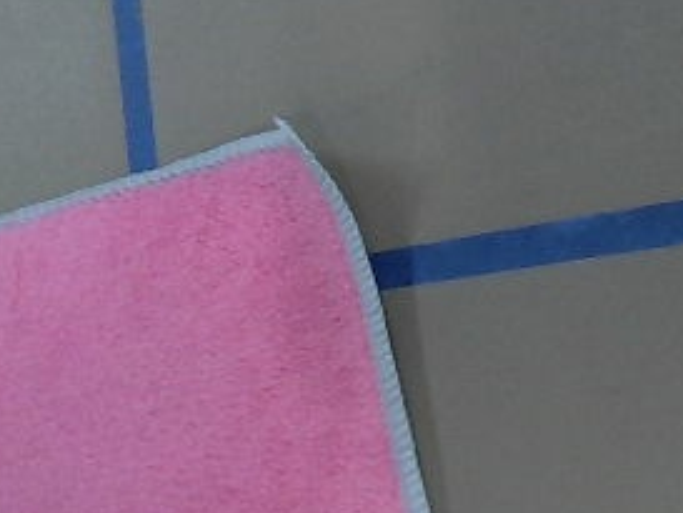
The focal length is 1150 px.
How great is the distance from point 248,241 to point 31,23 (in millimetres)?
107

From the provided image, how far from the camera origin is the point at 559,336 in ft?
0.903

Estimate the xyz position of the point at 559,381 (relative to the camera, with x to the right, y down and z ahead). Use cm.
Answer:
(5.2, 3.0, 27.4)

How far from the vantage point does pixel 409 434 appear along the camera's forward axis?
0.292 meters

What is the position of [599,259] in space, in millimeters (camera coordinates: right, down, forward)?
(61, 0, 271)

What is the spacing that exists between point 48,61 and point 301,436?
0.467 ft

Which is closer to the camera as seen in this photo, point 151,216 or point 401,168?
point 401,168

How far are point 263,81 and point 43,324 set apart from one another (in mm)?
100

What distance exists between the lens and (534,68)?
0.283 m

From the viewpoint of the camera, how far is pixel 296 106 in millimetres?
319

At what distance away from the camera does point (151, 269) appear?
13.31 inches

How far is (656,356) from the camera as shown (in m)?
0.262

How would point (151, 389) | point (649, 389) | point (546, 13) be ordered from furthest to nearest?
1. point (151, 389)
2. point (546, 13)
3. point (649, 389)

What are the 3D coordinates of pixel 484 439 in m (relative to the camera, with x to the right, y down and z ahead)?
(0.035, 0.045, 0.284)

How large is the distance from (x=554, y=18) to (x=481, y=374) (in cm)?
9.0

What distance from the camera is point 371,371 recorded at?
0.979 feet

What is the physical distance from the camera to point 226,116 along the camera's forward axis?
0.331 metres

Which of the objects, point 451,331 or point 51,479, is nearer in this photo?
point 451,331

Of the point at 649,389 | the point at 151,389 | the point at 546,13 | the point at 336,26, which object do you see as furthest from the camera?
the point at 151,389

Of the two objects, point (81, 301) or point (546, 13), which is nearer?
point (546, 13)

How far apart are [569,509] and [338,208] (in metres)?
0.096

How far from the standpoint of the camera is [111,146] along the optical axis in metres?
0.352

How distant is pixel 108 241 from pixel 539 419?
14.0 centimetres
